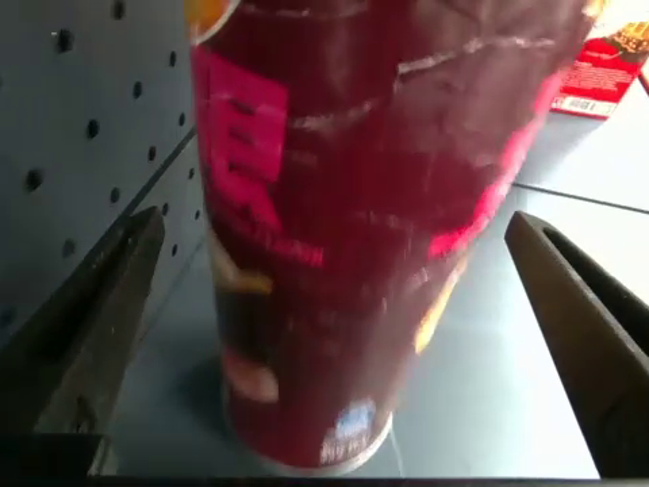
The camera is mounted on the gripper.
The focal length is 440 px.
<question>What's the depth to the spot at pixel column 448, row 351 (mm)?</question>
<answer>189 mm.</answer>
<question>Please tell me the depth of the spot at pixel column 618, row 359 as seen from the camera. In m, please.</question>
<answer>0.083 m.</answer>
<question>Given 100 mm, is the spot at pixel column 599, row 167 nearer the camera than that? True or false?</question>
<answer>False.</answer>
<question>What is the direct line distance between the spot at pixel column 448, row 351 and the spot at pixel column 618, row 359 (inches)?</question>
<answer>4.3 in.</answer>
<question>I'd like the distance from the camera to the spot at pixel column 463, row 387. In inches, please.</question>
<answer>7.0 in.</answer>
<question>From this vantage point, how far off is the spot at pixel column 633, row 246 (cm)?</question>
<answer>25.4 cm.</answer>
